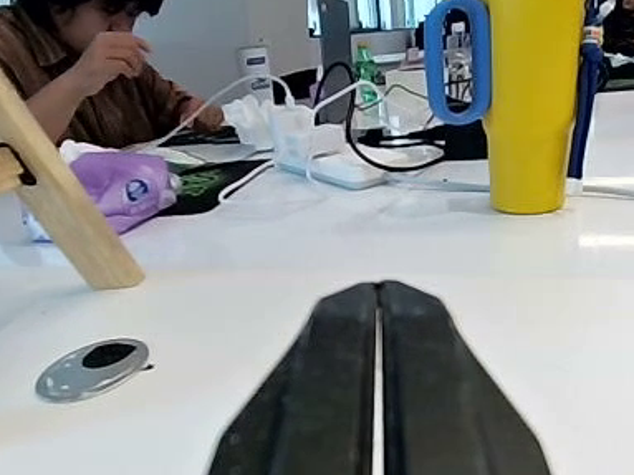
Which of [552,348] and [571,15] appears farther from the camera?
[571,15]

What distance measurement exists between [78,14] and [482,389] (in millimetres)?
1127

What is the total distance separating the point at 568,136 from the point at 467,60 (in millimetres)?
108

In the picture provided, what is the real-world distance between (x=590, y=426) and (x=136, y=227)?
0.50 meters

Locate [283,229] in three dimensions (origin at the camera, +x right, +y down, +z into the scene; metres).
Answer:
(-0.032, -0.008, 0.502)

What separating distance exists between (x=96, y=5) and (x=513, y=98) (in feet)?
2.85

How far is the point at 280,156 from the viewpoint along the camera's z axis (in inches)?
29.26

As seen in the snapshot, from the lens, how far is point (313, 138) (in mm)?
666

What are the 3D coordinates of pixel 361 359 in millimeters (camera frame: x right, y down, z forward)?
(6, 17, 70)

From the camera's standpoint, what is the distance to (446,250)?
393 millimetres

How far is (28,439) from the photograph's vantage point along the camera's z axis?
24.8 centimetres

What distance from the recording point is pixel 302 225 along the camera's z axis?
0.51 m

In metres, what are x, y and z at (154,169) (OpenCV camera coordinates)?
(-0.184, -0.076, 0.605)

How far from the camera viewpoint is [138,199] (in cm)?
58.1

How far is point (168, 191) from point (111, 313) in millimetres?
272

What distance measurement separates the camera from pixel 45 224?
1.234ft

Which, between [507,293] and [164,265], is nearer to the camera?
[507,293]

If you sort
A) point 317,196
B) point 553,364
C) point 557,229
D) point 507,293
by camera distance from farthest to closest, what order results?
point 317,196
point 557,229
point 507,293
point 553,364

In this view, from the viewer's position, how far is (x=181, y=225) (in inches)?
22.16

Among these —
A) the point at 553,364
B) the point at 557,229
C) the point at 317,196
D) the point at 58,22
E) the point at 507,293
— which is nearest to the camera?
the point at 553,364

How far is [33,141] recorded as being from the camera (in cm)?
34.8

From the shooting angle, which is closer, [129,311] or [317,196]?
[129,311]

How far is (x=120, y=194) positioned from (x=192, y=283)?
0.702 ft
